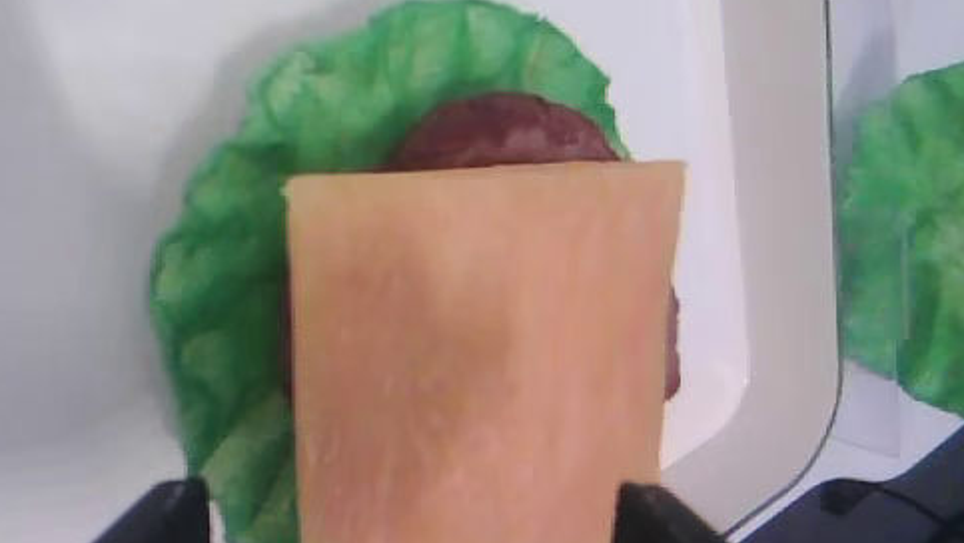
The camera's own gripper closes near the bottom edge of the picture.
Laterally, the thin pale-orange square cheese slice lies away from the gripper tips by 1.1 cm to the right.
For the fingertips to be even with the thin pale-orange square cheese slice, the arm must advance 4.3 cm.
